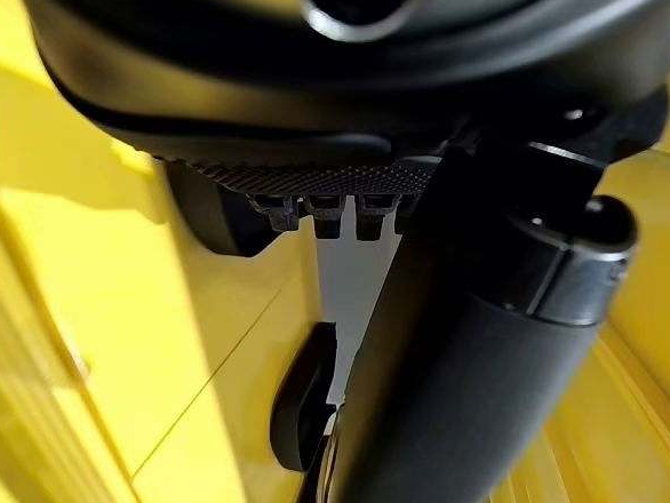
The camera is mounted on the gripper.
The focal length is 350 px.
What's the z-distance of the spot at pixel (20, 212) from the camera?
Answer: 0.171 meters.
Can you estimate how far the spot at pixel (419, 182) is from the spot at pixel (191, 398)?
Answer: 0.304 meters.
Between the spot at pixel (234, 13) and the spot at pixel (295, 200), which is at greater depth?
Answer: The spot at pixel (295, 200).
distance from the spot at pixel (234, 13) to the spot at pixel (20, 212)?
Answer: 0.183 meters.
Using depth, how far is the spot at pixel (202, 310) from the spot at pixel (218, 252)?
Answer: 0.054 meters.
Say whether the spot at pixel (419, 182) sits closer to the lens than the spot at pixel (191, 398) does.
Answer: Yep.
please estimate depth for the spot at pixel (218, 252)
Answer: 0.308 meters.
